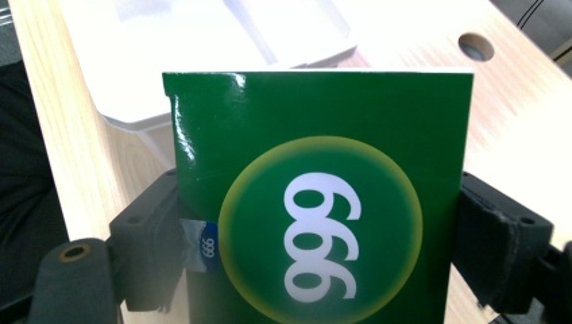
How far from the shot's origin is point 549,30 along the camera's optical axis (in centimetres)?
125.2

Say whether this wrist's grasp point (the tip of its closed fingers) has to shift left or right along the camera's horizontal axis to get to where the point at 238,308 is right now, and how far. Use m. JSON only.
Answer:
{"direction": "left", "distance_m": 0.022}

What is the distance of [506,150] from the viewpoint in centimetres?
32.7

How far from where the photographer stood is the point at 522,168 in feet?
1.052

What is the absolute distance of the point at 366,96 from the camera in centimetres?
7.0

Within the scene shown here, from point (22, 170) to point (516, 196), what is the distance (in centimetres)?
55.1

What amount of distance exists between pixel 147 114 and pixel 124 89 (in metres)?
0.188

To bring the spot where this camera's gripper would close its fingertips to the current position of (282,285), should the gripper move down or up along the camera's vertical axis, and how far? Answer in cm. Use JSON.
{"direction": "down", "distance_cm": 2.7}

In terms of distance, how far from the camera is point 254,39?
0.354 metres

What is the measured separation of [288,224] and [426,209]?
0.119 feet

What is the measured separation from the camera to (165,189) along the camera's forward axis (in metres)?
0.081

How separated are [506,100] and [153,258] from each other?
1.403 ft

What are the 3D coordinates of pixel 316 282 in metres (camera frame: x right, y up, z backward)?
(0.008, -0.033, -0.079)

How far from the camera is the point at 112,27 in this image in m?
0.328

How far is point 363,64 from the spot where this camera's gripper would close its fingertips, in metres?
0.290

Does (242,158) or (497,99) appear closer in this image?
(242,158)

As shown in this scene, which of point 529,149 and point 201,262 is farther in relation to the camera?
point 529,149

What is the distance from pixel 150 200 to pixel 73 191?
256mm

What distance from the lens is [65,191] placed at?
27.0 cm

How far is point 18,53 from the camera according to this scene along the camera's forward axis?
1058mm

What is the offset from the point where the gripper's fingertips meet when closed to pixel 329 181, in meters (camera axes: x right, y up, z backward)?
(0.002, 0.002, 0.038)

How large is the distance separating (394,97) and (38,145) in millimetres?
437

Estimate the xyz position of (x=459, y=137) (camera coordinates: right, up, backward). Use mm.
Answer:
(43, 6, -72)

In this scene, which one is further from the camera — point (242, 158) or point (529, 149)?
point (529, 149)

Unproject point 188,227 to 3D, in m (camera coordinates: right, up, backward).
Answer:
(-0.026, -0.018, -0.080)
